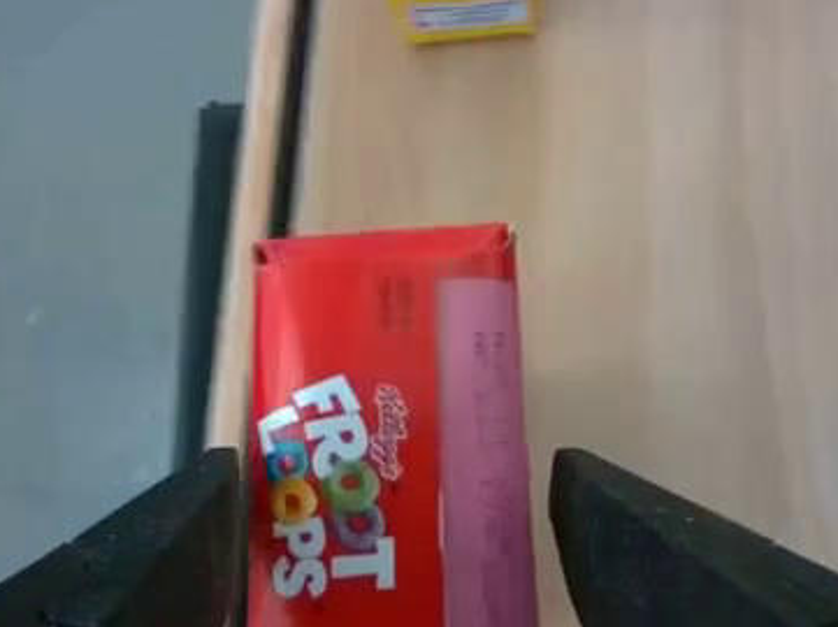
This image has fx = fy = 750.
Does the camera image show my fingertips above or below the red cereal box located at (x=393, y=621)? Above
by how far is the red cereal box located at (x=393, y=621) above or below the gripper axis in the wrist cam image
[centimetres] Down 1.1 cm
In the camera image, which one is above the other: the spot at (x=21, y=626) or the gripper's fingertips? The gripper's fingertips
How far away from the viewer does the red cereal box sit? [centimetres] 9.7 cm
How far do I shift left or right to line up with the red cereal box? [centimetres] Left 0.2 cm
